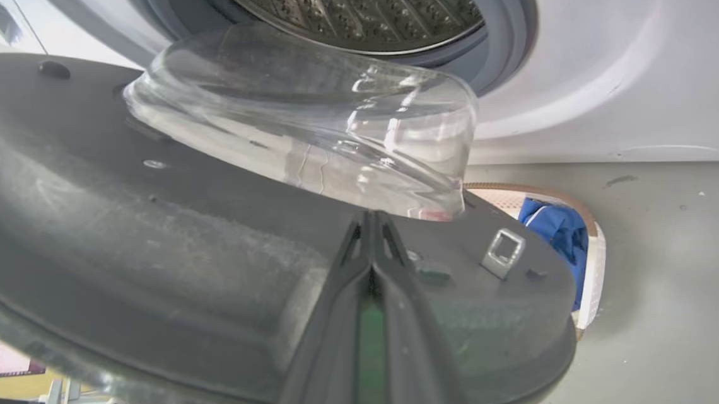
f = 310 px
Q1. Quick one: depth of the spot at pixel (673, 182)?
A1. Around 43.8 centimeters.

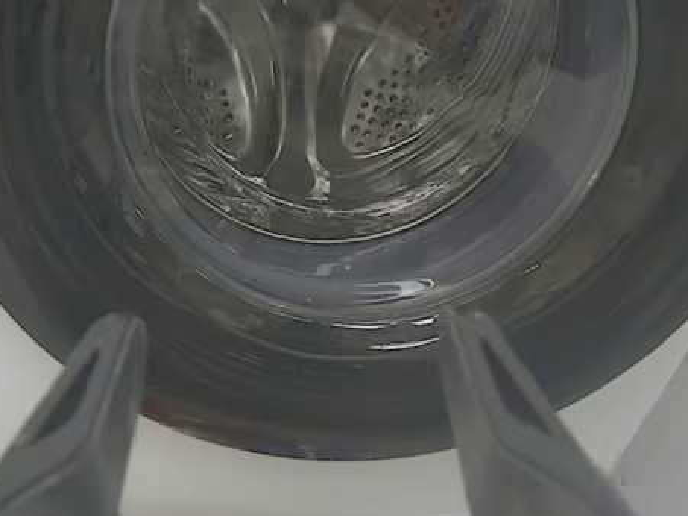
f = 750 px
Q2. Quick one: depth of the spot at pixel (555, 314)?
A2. Around 48.9 centimeters.

